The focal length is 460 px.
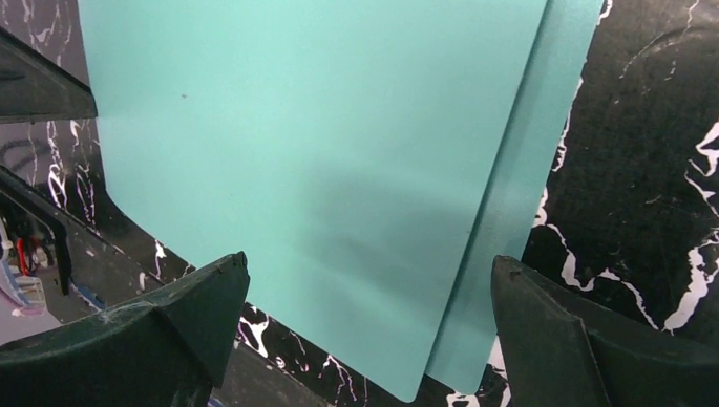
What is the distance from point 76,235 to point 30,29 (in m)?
0.152

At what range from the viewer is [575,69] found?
12.3 centimetres

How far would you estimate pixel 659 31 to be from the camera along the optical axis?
110mm

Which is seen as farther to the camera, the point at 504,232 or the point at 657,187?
the point at 504,232

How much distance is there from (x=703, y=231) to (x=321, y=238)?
137mm

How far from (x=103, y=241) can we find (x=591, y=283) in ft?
1.093

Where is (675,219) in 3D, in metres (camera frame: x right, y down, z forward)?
(0.086, 0.004, 0.118)

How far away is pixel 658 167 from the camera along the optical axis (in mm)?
117

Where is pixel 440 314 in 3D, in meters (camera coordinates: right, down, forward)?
(0.031, 0.042, 0.172)

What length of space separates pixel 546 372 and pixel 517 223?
0.059 m

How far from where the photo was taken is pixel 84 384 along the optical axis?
7.2 cm

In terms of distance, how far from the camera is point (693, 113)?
10.9cm

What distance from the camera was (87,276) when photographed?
14.97 inches

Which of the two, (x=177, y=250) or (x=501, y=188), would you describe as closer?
(x=501, y=188)

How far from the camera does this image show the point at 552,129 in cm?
13.1

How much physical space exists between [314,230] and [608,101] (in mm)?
124

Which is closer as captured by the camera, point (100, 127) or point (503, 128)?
point (503, 128)

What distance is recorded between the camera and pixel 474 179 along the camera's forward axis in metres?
0.149

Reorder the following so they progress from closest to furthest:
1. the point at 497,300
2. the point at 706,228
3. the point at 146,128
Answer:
the point at 706,228 < the point at 497,300 < the point at 146,128

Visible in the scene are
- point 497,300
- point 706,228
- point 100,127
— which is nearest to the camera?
point 706,228

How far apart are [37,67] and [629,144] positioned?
280mm

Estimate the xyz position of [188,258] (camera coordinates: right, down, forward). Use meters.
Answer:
(-0.099, 0.032, 0.271)

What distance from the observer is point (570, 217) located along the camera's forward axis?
134 millimetres
